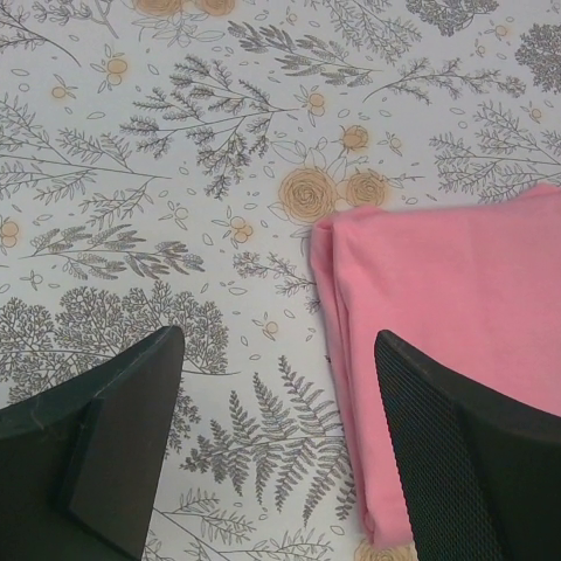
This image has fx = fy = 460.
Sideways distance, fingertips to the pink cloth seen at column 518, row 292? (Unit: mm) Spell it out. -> Right: one hundred fifty-six millimetres
